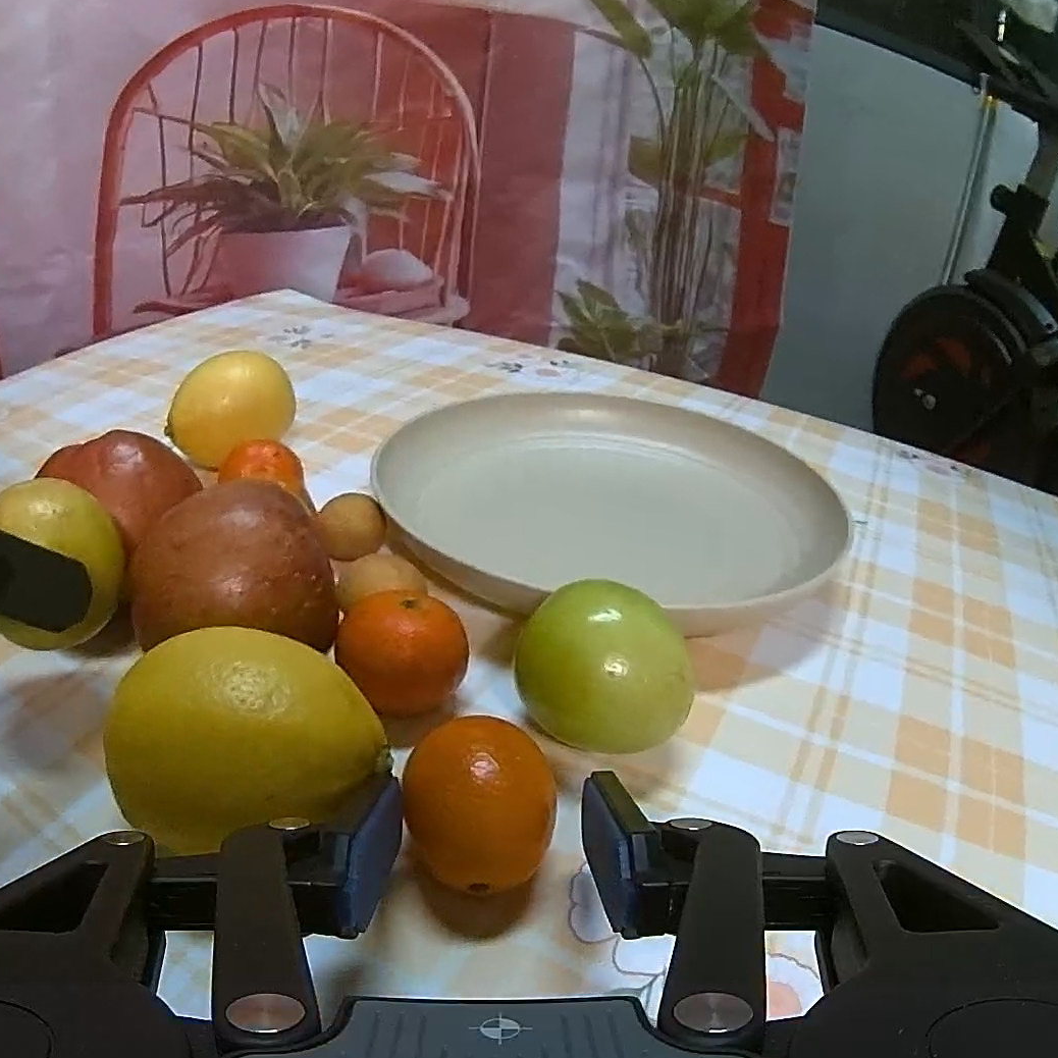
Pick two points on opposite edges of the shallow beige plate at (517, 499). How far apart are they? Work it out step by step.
Physical size ≈ 19.1 cm
Opposite edges: (372, 479), (850, 540)
Apparent size = sqrt((850 - 372)^2 + (540 - 479)^2) = 482 px
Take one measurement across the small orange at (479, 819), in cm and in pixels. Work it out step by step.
Physical size ≈ 3.5 cm
Opposite edges: (479, 716), (479, 894)
Apparent size = 894 - 716 = 178 px
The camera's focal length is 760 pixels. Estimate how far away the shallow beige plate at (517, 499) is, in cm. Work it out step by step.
Distance from the camera = focal length * physical size / apparent size = 760 * 19.1 / 482 = 30.1 cm
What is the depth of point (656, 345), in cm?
97.7
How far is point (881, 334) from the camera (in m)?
1.420
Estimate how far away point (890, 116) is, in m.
1.149
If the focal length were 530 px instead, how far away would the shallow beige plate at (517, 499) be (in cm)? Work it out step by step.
Distance from the camera = focal length * physical size / apparent size = 530 * 19.1 / 482 = 21.0 cm
